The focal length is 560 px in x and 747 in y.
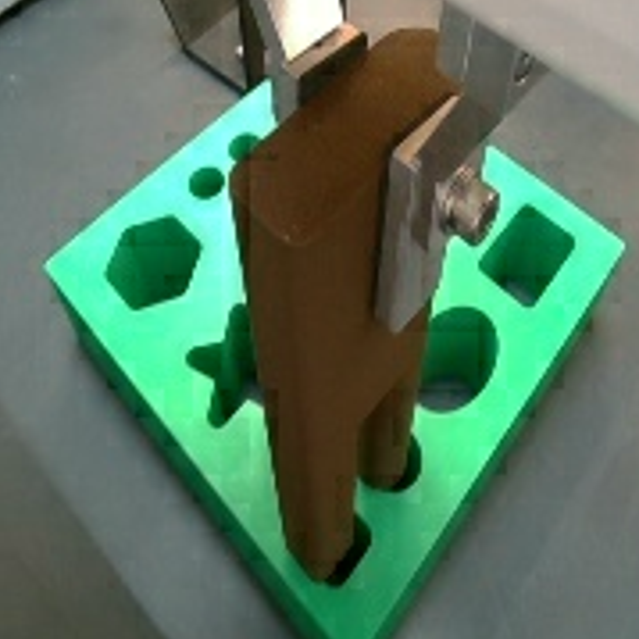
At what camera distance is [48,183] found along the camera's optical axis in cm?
41.1

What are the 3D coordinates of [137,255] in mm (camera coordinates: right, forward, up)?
(-107, 331, 28)

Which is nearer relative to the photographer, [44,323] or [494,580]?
[494,580]

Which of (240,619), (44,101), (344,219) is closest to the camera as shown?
(344,219)

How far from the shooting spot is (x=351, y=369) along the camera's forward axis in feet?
0.512

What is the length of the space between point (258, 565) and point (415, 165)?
0.181m

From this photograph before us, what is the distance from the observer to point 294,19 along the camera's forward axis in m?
0.134

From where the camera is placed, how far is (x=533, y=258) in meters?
0.340

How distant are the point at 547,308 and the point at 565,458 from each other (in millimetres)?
66

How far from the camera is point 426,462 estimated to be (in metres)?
0.250

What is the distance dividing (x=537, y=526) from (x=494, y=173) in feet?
0.512

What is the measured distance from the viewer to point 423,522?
0.778ft

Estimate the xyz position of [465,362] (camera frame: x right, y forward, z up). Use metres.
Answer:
(0.083, 0.315, -0.018)

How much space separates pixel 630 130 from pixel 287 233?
0.412 meters

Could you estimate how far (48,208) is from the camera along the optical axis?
1.306 feet

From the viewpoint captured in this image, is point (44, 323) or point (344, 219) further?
point (44, 323)

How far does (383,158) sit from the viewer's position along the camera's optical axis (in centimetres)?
12.3

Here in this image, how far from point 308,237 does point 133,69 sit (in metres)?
0.416

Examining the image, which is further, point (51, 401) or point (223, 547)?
point (51, 401)

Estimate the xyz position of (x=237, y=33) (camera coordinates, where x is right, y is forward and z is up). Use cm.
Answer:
(-7.0, 48.5, 18.1)

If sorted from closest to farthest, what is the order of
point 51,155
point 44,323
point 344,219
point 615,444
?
point 344,219
point 615,444
point 44,323
point 51,155

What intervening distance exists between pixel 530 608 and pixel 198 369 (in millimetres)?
189

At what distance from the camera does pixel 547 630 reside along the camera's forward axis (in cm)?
26.1
